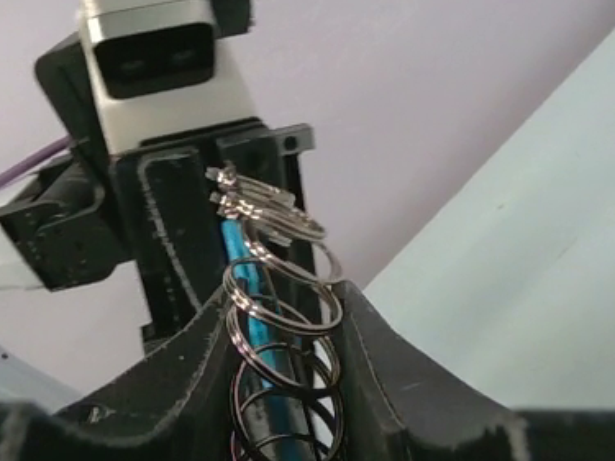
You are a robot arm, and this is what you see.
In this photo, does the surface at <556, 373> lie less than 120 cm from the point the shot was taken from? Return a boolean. True
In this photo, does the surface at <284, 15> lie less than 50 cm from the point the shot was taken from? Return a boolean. False
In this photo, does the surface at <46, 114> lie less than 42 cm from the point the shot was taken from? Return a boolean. False
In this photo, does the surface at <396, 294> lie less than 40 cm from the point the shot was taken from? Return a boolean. False
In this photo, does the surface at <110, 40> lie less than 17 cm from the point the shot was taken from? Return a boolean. False
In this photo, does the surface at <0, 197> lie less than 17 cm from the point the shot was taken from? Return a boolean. False
